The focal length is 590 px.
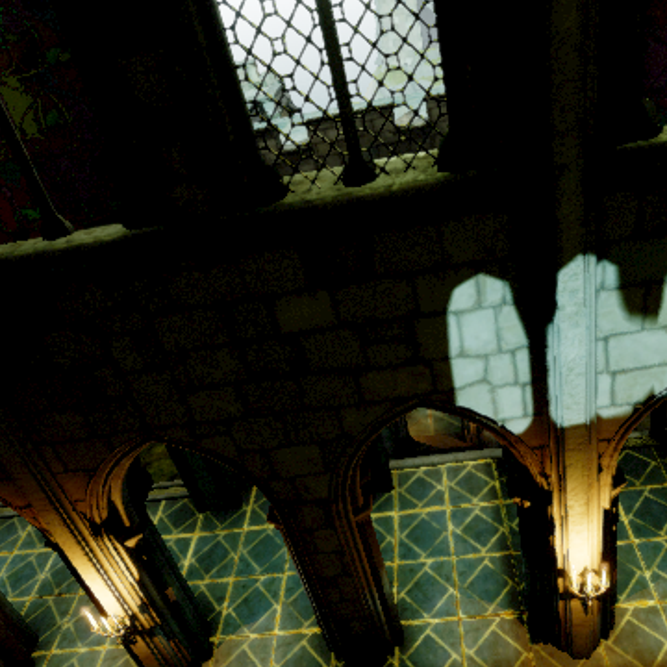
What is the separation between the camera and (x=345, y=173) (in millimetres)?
4984

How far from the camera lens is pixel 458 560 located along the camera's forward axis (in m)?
9.87

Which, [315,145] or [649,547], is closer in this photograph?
[649,547]

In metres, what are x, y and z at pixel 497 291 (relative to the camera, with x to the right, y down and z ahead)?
(1.50, -0.40, 5.26)

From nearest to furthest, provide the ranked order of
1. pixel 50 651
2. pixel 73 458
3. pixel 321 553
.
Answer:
pixel 73 458
pixel 321 553
pixel 50 651

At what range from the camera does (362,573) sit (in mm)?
7906

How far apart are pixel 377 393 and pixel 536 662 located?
510cm

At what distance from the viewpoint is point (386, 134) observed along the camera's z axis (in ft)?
57.9

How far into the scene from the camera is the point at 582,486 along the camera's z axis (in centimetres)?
636

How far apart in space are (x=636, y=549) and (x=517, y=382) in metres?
5.34

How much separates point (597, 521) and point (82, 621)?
8.68 metres

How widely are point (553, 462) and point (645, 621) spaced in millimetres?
3908

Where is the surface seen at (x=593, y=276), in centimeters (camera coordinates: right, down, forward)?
(231, -51, 506)

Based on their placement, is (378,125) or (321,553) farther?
(378,125)

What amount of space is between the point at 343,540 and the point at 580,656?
12.5ft

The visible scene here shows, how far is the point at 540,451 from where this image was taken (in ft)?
20.8

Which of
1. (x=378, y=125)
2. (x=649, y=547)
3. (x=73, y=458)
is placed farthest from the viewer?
(x=378, y=125)

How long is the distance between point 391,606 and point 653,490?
500 cm

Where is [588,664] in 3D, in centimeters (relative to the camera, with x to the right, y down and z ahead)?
(348, 443, 816)

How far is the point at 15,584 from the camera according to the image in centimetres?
1177

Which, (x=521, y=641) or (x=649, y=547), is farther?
(x=649, y=547)

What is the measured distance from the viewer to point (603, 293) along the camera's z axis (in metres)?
5.18

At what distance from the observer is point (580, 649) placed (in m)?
8.09
